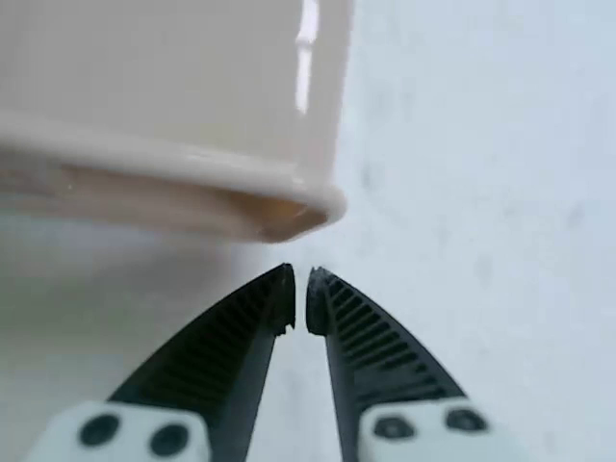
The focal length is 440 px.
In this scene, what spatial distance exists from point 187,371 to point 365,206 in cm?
11.6

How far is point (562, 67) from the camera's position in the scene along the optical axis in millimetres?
242

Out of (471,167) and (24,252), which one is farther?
(471,167)

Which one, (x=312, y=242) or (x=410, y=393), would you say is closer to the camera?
(x=410, y=393)

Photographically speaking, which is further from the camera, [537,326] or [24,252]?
[537,326]

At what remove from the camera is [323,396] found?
16.7 cm

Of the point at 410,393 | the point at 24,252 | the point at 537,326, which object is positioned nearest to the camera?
the point at 410,393

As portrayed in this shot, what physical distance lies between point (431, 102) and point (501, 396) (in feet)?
0.45

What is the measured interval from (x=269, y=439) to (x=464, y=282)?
0.348 ft

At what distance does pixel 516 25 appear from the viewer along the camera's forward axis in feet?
0.79

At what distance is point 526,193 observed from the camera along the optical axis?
0.717ft

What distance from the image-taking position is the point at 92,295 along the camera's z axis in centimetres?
14.9

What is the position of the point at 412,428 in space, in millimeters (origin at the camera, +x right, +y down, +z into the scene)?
(19, 35, 76)

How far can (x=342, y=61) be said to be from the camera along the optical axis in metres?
0.20

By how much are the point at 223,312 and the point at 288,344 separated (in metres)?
0.06

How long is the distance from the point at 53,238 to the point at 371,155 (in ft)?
0.42

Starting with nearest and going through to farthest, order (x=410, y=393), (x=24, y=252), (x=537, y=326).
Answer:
(x=410, y=393)
(x=24, y=252)
(x=537, y=326)

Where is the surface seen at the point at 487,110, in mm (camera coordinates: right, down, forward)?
(94, -58, 224)

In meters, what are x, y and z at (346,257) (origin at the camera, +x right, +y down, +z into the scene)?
(0.018, 0.014, 0.181)

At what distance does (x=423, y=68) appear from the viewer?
217mm

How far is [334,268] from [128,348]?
8.1cm

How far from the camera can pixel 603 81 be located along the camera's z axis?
0.813ft

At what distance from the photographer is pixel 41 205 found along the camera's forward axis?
14.8 centimetres
